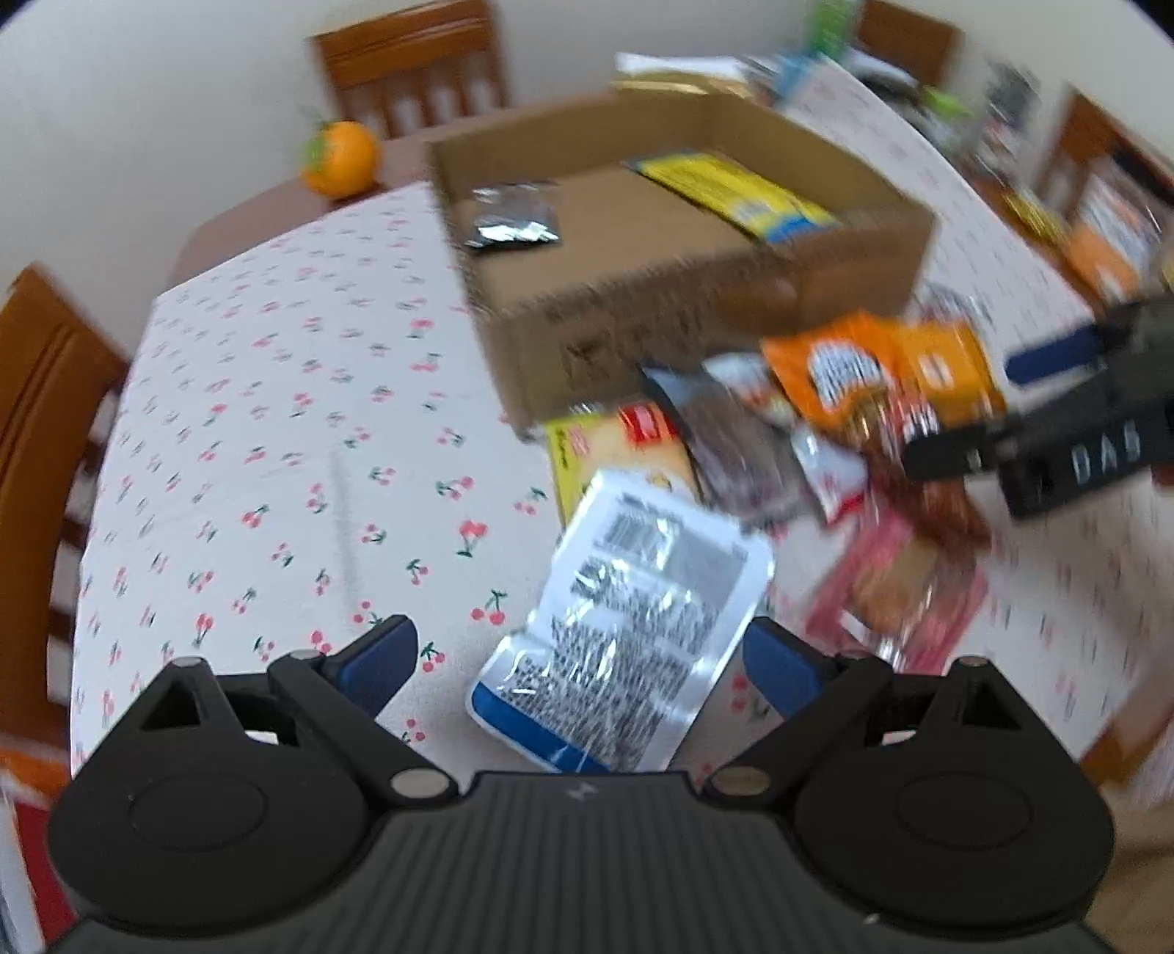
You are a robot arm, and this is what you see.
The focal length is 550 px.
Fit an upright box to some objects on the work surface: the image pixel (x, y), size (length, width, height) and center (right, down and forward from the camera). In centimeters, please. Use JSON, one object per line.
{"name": "white snack packet", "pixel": [837, 476], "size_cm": [4.3, 3.0, 2.2], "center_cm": [10.6, 0.0, 22.2]}

